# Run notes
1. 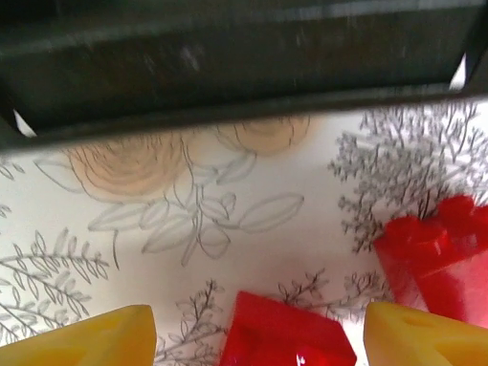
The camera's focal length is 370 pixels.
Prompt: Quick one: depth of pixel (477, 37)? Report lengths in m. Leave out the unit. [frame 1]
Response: 0.065

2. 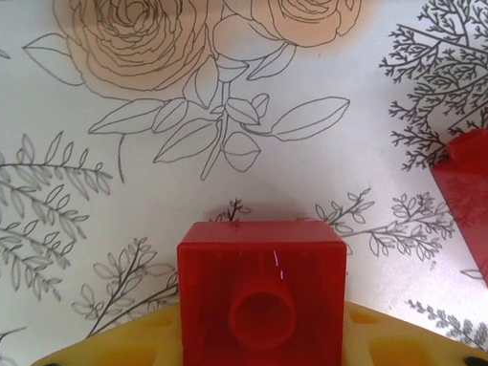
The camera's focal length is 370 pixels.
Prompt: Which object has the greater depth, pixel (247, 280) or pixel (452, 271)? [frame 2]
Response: pixel (452, 271)

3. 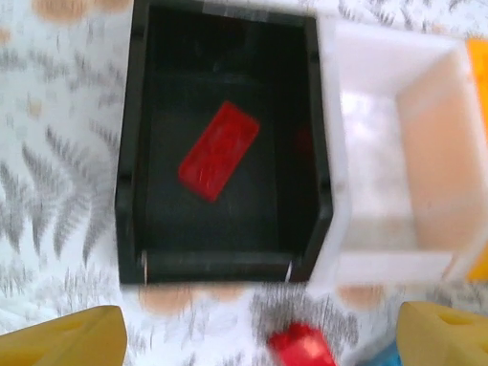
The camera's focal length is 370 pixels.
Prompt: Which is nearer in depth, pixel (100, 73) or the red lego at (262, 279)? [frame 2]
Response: red lego at (262, 279)

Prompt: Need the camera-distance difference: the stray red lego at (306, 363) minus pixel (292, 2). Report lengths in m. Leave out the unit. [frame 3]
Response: -0.120

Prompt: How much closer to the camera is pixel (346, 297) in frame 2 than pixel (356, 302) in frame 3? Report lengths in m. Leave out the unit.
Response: 0.185

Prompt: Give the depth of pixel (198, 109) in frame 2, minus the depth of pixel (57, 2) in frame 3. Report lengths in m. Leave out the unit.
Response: -0.211

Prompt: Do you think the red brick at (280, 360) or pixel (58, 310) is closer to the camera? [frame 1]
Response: red brick at (280, 360)

